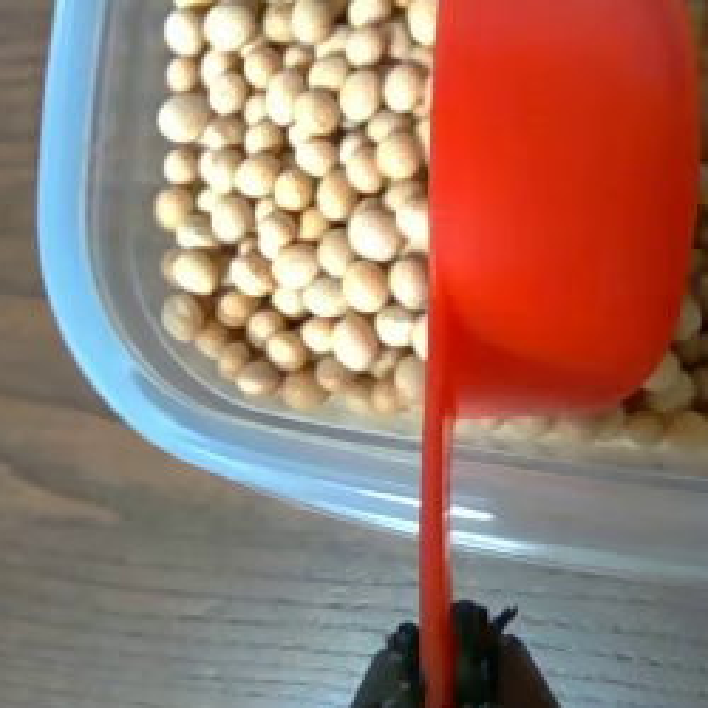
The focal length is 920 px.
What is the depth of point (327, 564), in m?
0.201
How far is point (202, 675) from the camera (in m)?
0.209
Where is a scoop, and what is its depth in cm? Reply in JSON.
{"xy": [564, 103], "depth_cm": 10.0}
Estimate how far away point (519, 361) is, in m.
0.106
